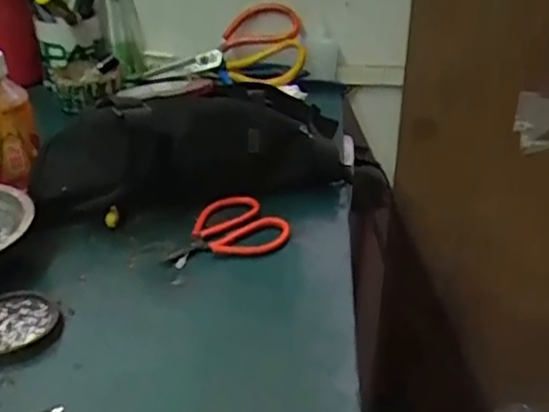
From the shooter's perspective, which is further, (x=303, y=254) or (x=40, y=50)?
(x=40, y=50)

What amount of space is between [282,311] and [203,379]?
0.078 m

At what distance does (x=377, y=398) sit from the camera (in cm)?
100.0

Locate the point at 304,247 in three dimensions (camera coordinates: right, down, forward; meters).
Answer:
(0.025, 0.035, 0.522)

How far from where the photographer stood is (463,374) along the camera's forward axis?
1002 millimetres

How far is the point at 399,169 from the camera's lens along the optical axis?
982 millimetres

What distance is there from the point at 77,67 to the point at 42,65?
4.7 centimetres

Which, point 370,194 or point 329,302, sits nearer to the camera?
point 329,302

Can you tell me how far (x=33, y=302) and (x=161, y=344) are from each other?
101mm

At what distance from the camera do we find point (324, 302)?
0.480m

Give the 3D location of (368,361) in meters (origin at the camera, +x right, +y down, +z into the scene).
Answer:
(0.151, 0.250, 0.983)

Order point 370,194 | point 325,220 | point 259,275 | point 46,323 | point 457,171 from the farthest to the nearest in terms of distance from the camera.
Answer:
point 457,171 → point 370,194 → point 325,220 → point 259,275 → point 46,323

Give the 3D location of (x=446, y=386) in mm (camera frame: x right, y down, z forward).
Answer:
(282, 296, 1000)

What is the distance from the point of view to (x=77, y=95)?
0.719m

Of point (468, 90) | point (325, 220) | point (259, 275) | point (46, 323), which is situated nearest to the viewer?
point (46, 323)

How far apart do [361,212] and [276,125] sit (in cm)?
29.7

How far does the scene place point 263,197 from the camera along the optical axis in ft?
1.899

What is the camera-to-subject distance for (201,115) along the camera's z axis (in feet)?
1.845

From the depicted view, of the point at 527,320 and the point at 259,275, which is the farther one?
the point at 527,320

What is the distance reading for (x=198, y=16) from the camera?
784 mm

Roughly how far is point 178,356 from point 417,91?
0.445 metres

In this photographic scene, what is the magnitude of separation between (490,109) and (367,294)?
1.126 ft

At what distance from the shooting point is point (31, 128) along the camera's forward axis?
0.575m
